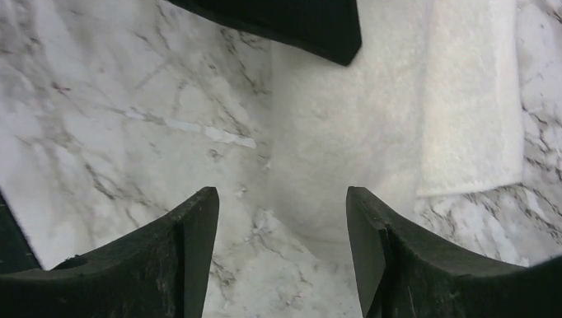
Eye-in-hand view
Weighing point x=350, y=91 against point x=236, y=268 for camera distance, the nearer is point x=350, y=91.
The estimated depth of point x=372, y=186 from the camera is 18.2 cm.
The z-distance from the camera to point x=362, y=181 is 18.0 cm.
